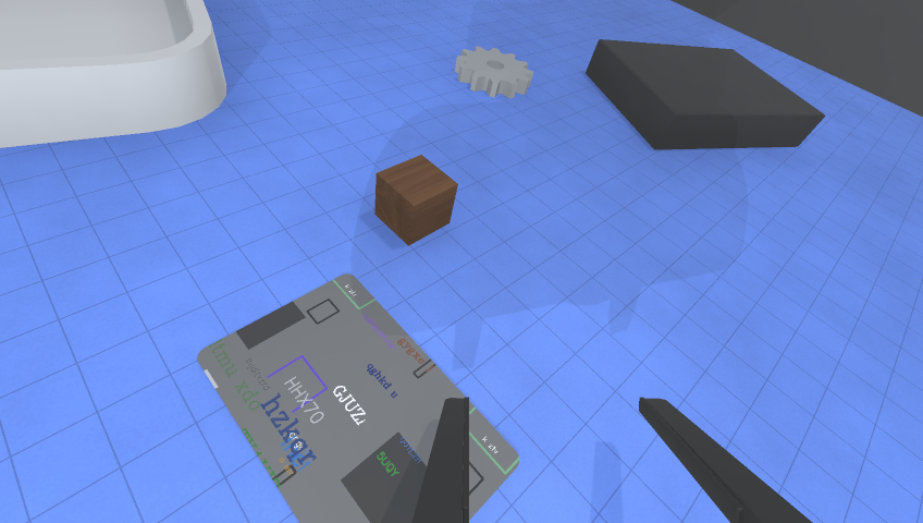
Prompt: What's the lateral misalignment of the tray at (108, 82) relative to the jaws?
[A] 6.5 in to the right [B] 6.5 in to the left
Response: [B]

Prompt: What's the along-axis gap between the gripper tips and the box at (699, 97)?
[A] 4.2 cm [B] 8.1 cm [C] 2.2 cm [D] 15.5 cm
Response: [D]

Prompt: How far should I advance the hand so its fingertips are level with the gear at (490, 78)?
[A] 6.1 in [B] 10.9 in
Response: [A]

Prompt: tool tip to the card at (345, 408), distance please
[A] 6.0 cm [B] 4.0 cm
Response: [A]

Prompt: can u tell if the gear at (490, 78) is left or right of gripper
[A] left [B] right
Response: [A]

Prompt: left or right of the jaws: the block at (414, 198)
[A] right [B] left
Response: [B]

